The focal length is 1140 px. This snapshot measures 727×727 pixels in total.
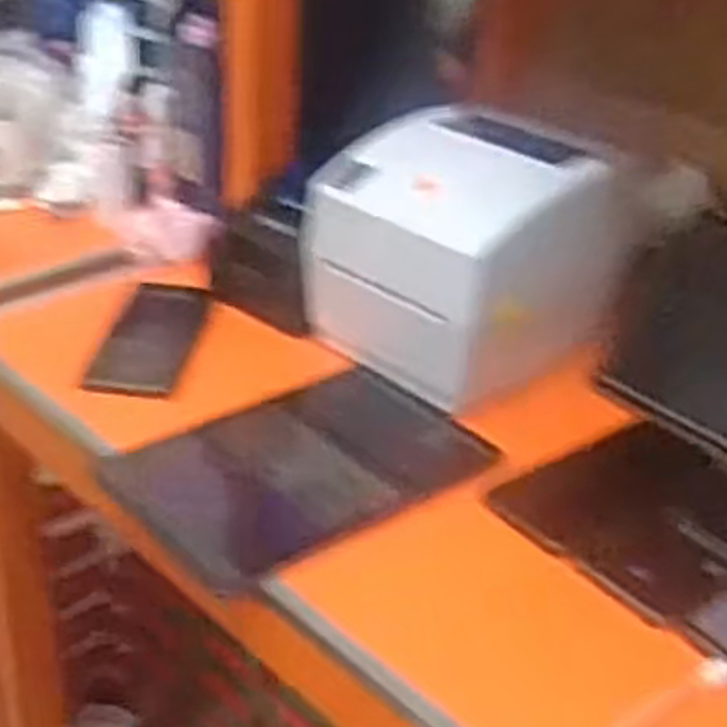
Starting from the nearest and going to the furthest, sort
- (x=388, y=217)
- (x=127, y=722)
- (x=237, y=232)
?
1. (x=388, y=217)
2. (x=237, y=232)
3. (x=127, y=722)

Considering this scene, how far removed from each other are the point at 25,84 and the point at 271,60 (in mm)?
314

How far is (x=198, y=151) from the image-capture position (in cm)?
115.4

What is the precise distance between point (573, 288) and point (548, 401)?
91 millimetres

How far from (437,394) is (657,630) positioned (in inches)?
10.34

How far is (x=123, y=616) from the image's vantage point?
1.320 m

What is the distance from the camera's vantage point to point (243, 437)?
0.832m

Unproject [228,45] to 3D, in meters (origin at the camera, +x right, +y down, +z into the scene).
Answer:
(-0.123, -0.287, 1.038)

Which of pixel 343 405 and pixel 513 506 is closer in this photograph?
pixel 513 506

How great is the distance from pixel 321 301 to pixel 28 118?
0.468 metres

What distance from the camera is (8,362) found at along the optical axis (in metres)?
0.896

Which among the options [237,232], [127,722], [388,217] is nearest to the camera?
[388,217]

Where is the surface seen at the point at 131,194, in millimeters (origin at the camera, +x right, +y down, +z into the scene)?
(-235, -170, 1149)

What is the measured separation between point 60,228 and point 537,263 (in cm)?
48.9

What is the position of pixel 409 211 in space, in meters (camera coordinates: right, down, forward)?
(0.033, -0.112, 0.849)

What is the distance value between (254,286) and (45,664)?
450mm

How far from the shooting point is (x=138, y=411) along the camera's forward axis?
84.3 centimetres

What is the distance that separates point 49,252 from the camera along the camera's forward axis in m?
1.053

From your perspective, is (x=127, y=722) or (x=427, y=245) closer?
(x=427, y=245)

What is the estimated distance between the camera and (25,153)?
1190 mm

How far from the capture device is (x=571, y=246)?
2.844 ft

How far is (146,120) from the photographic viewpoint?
4.406ft
